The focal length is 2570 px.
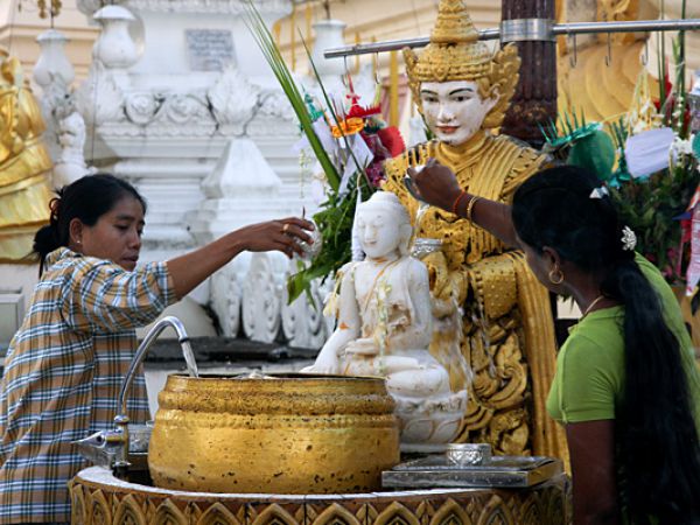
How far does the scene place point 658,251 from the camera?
8.11 metres

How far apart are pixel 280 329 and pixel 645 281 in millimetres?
7651

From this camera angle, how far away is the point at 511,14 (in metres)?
8.01

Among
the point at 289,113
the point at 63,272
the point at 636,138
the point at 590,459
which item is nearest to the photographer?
the point at 590,459

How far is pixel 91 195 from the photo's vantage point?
6.45m

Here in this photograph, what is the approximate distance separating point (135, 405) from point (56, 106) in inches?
317

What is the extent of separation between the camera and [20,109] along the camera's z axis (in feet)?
45.6

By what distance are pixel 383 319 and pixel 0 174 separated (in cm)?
778

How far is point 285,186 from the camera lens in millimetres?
14408

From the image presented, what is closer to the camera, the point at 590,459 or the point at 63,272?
the point at 590,459

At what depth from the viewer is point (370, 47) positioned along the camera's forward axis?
807 centimetres

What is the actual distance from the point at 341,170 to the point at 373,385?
2917 millimetres

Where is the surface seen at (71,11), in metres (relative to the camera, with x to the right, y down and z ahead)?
(-2.15, -1.94, 19.87)

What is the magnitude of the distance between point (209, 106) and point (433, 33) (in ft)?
21.4

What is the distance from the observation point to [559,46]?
53.3ft

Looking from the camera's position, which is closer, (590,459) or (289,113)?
(590,459)

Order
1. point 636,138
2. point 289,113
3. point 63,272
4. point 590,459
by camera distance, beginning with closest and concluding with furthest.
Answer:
point 590,459
point 63,272
point 636,138
point 289,113

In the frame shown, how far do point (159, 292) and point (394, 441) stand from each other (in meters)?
0.97

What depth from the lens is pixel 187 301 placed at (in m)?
13.2

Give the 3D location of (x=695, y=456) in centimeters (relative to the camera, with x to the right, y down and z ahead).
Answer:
(64, 36, 477)

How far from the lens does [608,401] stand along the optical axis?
4.77m

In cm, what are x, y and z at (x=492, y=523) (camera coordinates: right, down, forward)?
(27, 49, 483)

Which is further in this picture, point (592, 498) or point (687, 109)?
point (687, 109)
